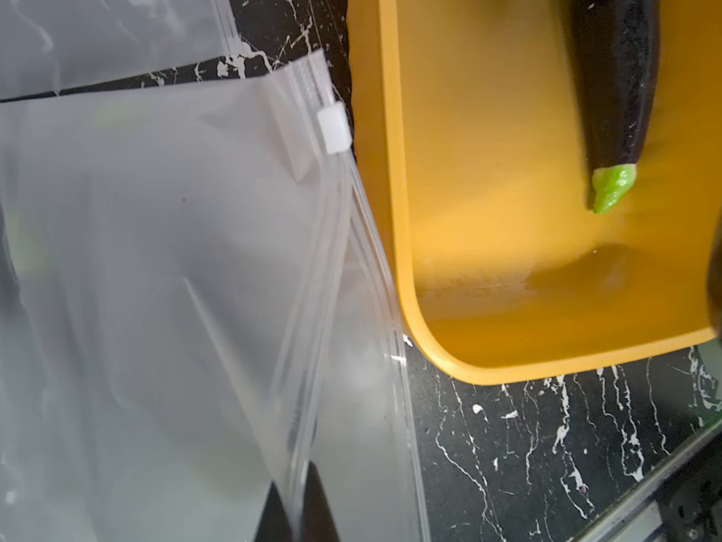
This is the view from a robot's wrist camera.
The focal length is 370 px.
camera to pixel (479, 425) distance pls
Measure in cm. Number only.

28

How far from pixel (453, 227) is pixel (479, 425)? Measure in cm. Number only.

13

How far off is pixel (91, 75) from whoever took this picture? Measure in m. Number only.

0.17

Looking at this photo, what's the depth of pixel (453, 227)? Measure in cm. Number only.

26

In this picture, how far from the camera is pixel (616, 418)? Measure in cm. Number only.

34

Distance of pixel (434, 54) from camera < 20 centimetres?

no

